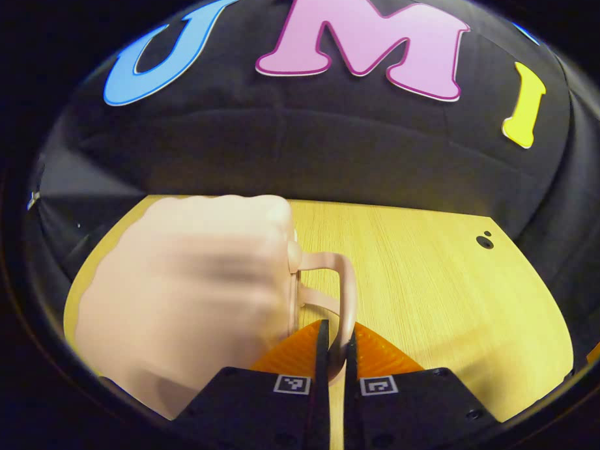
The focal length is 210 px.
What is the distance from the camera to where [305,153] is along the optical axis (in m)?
0.387

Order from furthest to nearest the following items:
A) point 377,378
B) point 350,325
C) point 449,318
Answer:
1. point 449,318
2. point 350,325
3. point 377,378

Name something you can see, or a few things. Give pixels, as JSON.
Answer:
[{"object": "small pale pink suitcase", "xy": [182, 297]}]

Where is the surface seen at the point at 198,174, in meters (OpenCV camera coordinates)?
(-0.243, -0.132, 0.439)

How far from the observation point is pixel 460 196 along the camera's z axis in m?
0.437

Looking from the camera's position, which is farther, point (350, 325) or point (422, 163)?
point (422, 163)

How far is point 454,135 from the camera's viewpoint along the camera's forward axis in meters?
0.305

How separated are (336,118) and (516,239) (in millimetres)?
896

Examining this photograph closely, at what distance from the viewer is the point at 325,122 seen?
0.323 metres

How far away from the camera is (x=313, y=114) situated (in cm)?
31.0

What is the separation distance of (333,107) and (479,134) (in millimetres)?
319

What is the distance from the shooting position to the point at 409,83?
0.234m

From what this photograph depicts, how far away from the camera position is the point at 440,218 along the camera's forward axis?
464 mm

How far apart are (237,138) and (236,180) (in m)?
0.119

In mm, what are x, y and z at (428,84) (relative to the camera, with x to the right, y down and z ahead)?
(199, -281, 229)

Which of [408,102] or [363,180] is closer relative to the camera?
[408,102]

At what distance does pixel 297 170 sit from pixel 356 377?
41.1cm

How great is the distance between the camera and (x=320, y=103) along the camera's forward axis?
290 mm
